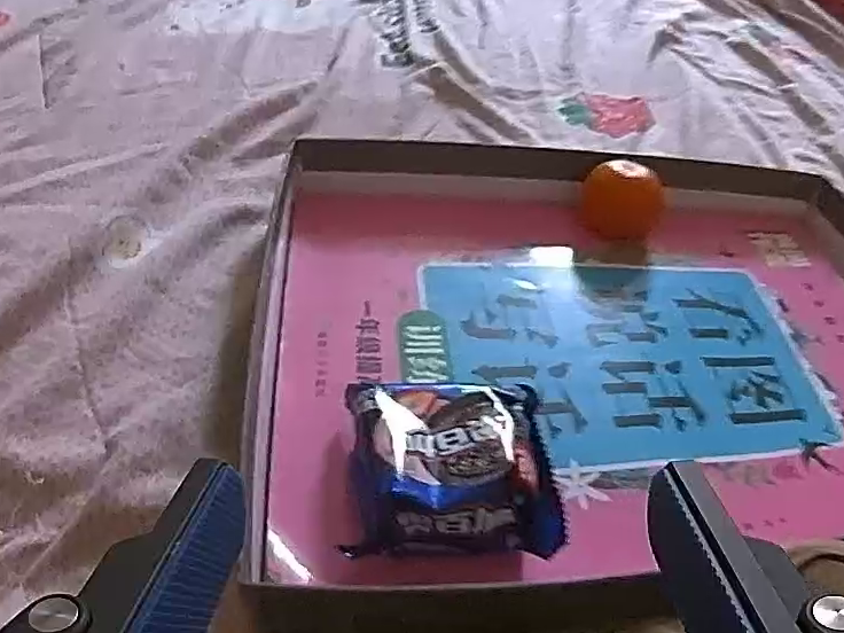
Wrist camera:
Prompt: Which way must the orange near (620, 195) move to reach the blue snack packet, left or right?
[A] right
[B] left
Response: B

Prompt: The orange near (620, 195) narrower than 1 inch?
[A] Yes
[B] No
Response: B

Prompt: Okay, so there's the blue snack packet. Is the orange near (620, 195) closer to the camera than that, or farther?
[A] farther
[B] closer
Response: A

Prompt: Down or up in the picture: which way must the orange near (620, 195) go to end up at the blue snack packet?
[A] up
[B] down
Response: B

